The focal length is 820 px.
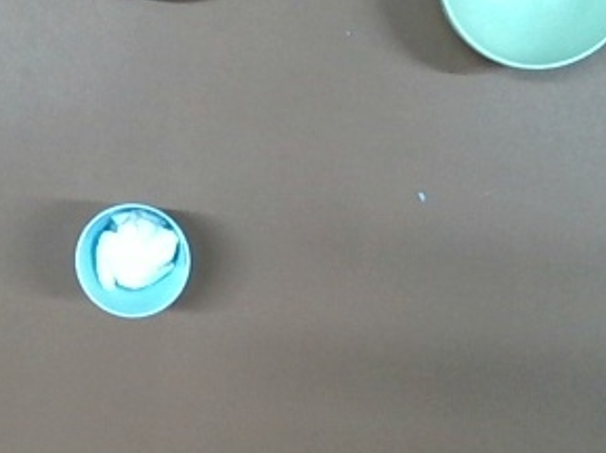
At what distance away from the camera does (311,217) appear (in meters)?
0.630

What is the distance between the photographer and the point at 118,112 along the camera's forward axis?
1.976 feet

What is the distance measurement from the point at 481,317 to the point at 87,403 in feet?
1.032

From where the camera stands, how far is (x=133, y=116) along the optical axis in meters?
0.604

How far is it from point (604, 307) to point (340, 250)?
0.207 metres

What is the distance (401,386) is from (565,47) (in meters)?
0.276

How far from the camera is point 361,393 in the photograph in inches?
25.66

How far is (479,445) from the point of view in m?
0.669

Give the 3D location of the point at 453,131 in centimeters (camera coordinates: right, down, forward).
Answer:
(11.0, -7.1, 63.5)

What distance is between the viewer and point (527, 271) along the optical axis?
65.5 cm

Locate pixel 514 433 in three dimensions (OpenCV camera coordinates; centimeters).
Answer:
(16.3, 16.3, 67.1)

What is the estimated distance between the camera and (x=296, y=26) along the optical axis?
24.05 inches

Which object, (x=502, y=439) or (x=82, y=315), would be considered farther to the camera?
(x=502, y=439)

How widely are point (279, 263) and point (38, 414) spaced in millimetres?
227

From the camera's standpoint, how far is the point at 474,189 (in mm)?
642

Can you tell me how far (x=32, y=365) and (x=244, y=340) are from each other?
16.9 cm

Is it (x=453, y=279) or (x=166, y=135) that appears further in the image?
(x=453, y=279)

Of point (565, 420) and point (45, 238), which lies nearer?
point (45, 238)

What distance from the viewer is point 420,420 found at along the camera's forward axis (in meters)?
0.660

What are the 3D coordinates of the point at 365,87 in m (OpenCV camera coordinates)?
(0.045, -0.104, 0.623)

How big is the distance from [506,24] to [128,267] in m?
0.323
